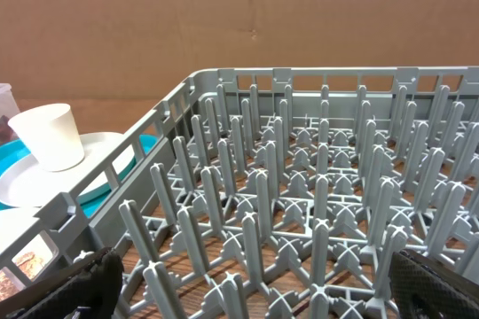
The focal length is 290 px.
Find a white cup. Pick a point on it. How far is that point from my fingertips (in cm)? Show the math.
Where the fingertips would meet: pixel (255, 263), depth ≈ 9.5 cm
White cup: pixel (43, 127), depth ≈ 38.9 cm
Forward = object depth − fingertip depth = 38.9 − 9.5 = 29.4 cm
Right of the fingertips ≈ -28.9 cm
Down from the fingertips ≈ -7.7 cm
Distance = √(forward² + right² + down²) = √(29.4² + (-28.9)² + (-7.7)²) = 41.9 cm
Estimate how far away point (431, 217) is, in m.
0.294
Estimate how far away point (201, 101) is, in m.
0.497
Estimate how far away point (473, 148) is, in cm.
31.8
